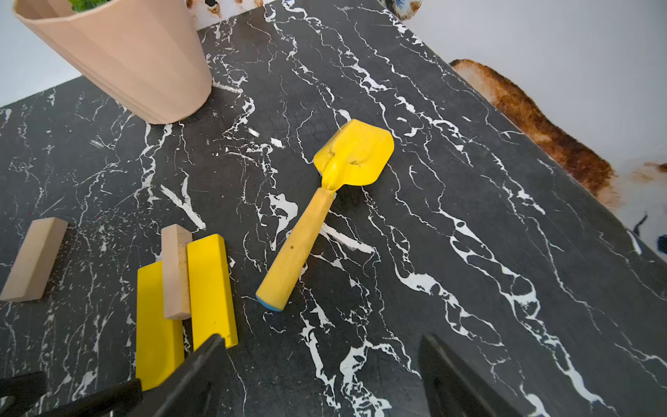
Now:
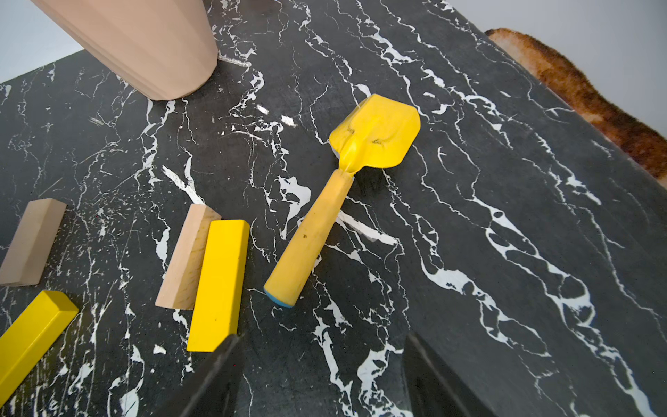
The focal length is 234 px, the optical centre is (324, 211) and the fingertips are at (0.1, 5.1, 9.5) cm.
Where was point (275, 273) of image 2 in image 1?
[265, 281]
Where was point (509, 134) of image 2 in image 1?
[469, 154]
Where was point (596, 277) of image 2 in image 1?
[541, 276]
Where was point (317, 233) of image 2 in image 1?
[302, 244]
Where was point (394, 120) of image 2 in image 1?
[370, 143]
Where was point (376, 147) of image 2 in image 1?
[354, 167]
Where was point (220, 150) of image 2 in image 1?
[214, 170]
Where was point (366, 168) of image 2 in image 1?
[346, 186]
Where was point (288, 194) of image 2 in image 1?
[277, 210]
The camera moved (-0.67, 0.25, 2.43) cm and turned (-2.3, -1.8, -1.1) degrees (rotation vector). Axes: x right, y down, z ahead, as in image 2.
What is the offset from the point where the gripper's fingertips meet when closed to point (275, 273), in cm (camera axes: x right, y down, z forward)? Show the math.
Same point in image 1: (265, 281)
Lens distortion: small
Corrected for the turn = (265, 281) rotated by (2.3, 1.8, 1.1) degrees = (272, 269)
Shift in y = 269 − 273 = -4 px, too small to triangulate
Depth ≈ 16.6 cm
Right of the camera ≈ -3.5 cm
Down from the camera ≈ 4.1 cm
Offset = (right, down, depth) − fingertips = (-3.5, 4.1, 16.6) − (0.1, 5.1, 9.5) = (-3.6, -1.0, 7.1) cm
Between the fingers? no
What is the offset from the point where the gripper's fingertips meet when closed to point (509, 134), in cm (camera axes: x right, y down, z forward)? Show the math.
Same point in image 1: (469, 154)
Lens distortion: small
Corrected for the turn = (469, 154) rotated by (2.3, 1.8, 1.1) degrees = (482, 146)
Shift in x = 482 − 509 = -27 px
Pixels from centre = 482 − 324 = 158 px
Depth = (focal length × move right − pixels from centre × move ahead) ÷ shift = (234 × (-0.67) − 158 × 2.43) ÷ (-27) = (-156.78 − 383.94) ÷ (-27) = -540.72 ÷ (-27) = 20.0 cm
Right of the camera ≈ 15.9 cm
Down from the camera ≈ -6.1 cm
Offset = (right, down, depth) − fingertips = (15.9, -6.1, 20.0) − (0.1, 5.1, 9.5) = (15.8, -11.2, 10.5) cm
Between the fingers? no
